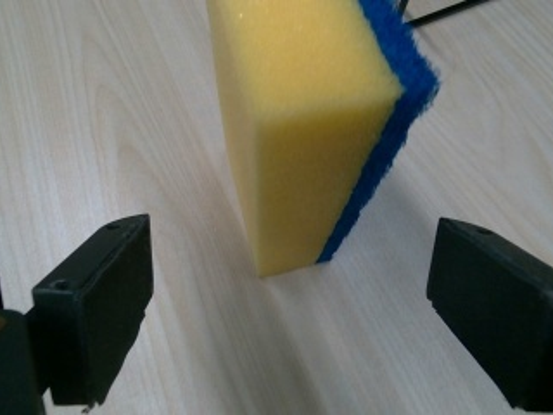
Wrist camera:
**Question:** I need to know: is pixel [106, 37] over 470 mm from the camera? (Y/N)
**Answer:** N

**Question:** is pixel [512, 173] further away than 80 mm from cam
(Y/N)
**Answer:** Y

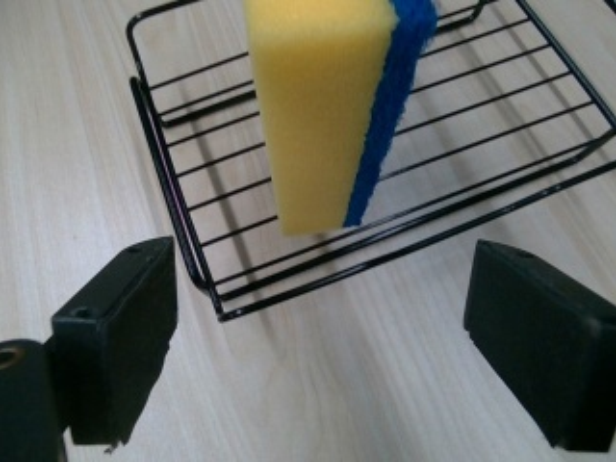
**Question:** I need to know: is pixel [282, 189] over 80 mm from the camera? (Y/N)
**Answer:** Y

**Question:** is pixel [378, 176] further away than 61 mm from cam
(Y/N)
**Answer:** Y

